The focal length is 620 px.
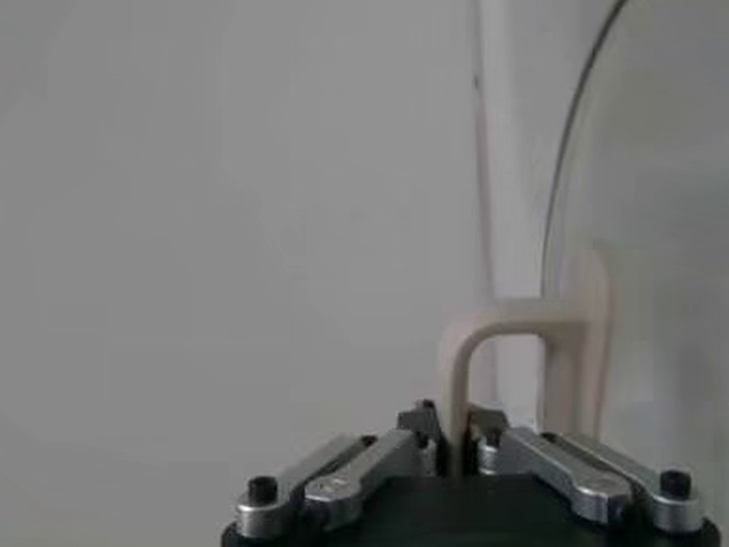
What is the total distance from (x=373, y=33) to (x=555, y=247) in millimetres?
244

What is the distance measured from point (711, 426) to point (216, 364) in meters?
0.412

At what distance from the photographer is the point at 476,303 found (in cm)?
53.3

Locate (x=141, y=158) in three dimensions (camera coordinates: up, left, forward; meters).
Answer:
(0.090, 0.172, 0.497)

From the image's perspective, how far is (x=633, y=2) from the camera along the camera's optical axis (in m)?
0.228

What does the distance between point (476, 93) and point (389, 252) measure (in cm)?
14.7

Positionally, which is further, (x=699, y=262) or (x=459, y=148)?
(x=459, y=148)

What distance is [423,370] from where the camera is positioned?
1.783 ft

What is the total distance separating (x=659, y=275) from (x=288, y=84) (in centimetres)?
34.4

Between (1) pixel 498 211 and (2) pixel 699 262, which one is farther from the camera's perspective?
(1) pixel 498 211

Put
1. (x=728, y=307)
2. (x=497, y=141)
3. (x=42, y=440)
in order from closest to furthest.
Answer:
(x=728, y=307), (x=497, y=141), (x=42, y=440)

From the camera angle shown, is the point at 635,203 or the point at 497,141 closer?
the point at 635,203

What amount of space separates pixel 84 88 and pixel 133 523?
0.370 metres

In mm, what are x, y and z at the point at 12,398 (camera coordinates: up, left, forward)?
(-103, 290, 537)

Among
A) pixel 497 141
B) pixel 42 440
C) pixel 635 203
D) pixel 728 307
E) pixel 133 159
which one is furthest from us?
pixel 42 440

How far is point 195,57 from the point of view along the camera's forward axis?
482mm

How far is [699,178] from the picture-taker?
0.640 ft

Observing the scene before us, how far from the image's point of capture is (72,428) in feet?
1.789

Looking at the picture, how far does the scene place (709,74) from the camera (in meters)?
0.184

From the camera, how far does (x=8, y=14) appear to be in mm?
472

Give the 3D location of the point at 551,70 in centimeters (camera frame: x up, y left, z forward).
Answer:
(10.9, -10.1, 32.6)

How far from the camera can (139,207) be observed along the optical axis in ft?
1.659

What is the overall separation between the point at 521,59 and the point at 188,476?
438mm
